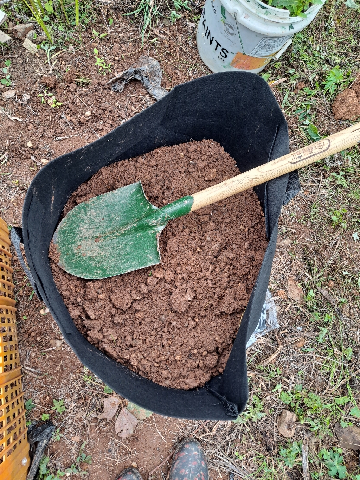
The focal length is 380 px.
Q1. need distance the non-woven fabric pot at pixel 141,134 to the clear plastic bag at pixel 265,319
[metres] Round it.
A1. 0.56

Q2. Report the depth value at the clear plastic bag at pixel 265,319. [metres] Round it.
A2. 0.98

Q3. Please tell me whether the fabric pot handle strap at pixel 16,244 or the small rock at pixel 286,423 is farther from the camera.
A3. small rock

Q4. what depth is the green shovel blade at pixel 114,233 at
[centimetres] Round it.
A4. 88

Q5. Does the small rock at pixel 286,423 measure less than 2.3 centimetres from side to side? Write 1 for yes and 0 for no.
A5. 0

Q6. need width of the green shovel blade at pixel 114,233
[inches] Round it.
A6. 7

